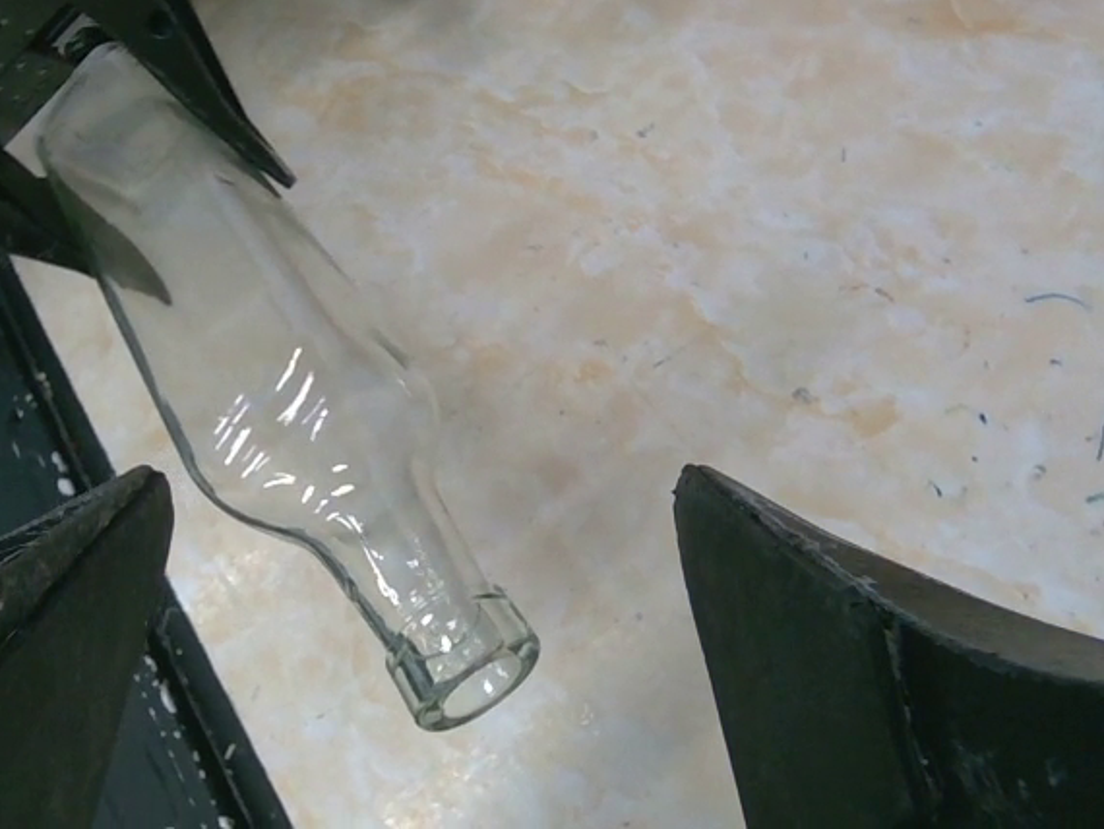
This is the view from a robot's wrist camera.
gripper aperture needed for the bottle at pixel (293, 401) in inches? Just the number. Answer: 2.3
